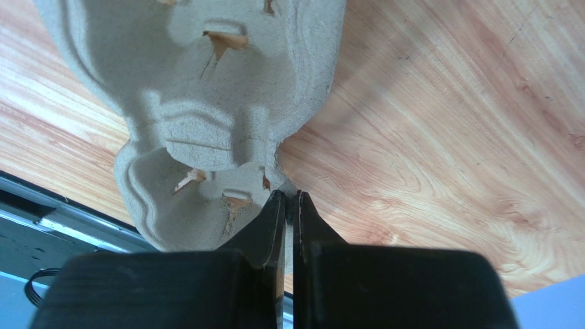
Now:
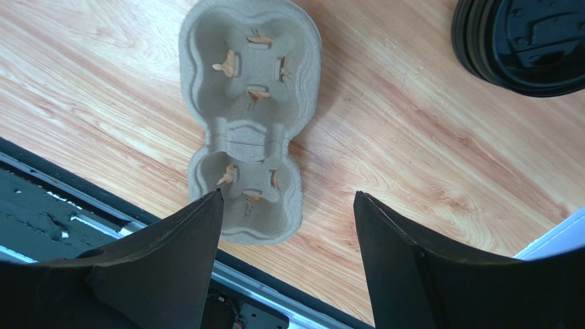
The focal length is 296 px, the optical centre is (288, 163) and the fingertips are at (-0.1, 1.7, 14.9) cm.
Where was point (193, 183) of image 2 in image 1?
[128, 195]
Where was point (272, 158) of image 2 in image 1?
[253, 162]
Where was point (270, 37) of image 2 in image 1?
out of view
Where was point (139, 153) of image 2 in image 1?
[40, 122]
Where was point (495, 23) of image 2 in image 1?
out of view
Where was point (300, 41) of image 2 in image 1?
out of view
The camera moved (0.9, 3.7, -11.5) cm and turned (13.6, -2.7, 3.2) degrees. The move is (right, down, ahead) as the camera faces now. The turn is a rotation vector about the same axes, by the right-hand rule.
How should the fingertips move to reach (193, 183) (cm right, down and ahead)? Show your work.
In image 1: (128, 195)
Lens distortion: small
Corrected for the turn = (128, 195) rotated by (-13.6, 2.7, -3.2) degrees = (141, 277)
Parallax in y = 277 - 183 = 94 px
Pixels from centre = 277 - 163 = 114 px
Depth = (focal length * move down - pixels from centre * move ahead) / parallax = (296 * 3.7 - 114 * (-11.5)) / 94 = (1095.2 - (-1311)) / 94 = 2406.2 / 94 = 25.6 cm
Right of the camera = (x - centre x) * depth / focal length = (193 - 288) * 25.6 / 296 = -8.2 cm
Down from the camera = (y - centre y) * depth / focal length = (183 - 163) * 25.6 / 296 = 1.7 cm
Offset = (right, down, depth) - fingertips = (-8.2, 1.7, 25.6) - (-0.1, 1.7, 14.9) = (-8.1, 0.0, 10.7) cm
Is that point where the fingertips would close? no
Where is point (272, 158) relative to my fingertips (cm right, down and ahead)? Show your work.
In image 1: (253, 162)
Lens distortion: small
Corrected for the turn = (253, 162) rotated by (-13.6, 2.7, -3.2) degrees = (268, 235)
Parallax in y = 235 - 158 = 77 px
Pixels from centre = 235 - 163 = 72 px
Depth = (focal length * move down - pixels from centre * move ahead) / parallax = (296 * 3.7 - 72 * (-11.5)) / 77 = (1095.2 - (-828)) / 77 = 1923.2 / 77 = 25.0 cm
Right of the camera = (x - centre x) * depth / focal length = (272 - 288) * 25.0 / 296 = -1.4 cm
Down from the camera = (y - centre y) * depth / focal length = (158 - 163) * 25.0 / 296 = -0.4 cm
Offset = (right, down, depth) - fingertips = (-1.4, -0.4, 25.0) - (-0.1, 1.7, 14.9) = (-1.3, -2.1, 10.1) cm
Is that point where the fingertips would close? no
